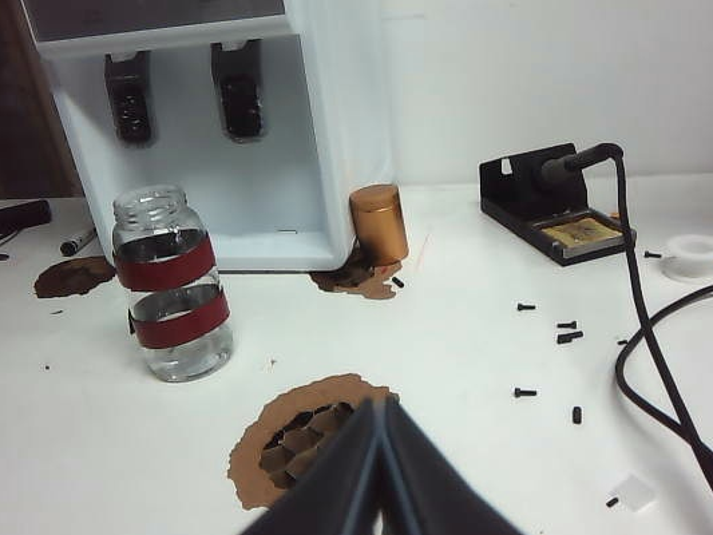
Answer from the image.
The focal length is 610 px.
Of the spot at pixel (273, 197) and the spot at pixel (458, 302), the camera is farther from the spot at pixel (273, 197).
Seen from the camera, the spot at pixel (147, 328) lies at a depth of 41.5 centimetres.
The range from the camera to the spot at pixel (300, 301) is 53.4 centimetres.
